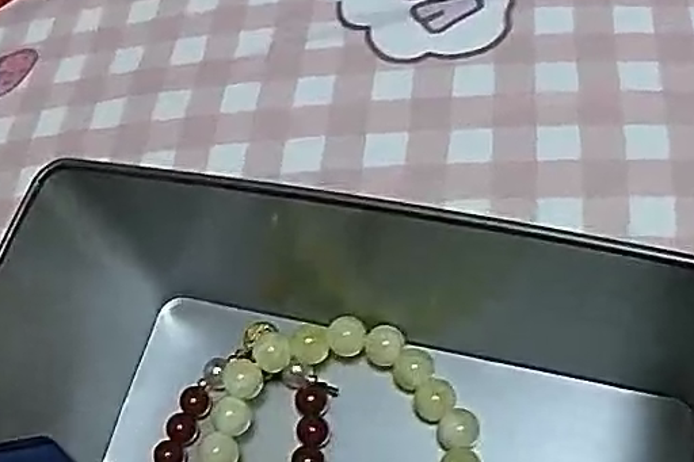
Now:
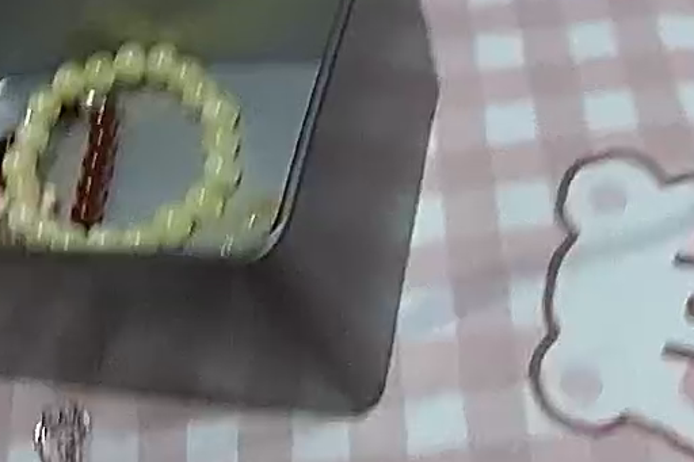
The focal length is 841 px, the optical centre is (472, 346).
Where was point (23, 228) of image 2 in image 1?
out of view
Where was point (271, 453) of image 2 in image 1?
out of view
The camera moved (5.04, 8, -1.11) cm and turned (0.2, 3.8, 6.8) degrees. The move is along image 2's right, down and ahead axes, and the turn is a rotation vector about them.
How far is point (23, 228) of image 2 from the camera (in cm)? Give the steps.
Same point in image 1: out of view, so can't triangulate
Depth ≈ 18.6 cm
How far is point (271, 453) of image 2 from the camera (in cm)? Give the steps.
Same point in image 1: out of view, so can't triangulate
Depth ≈ 17.2 cm
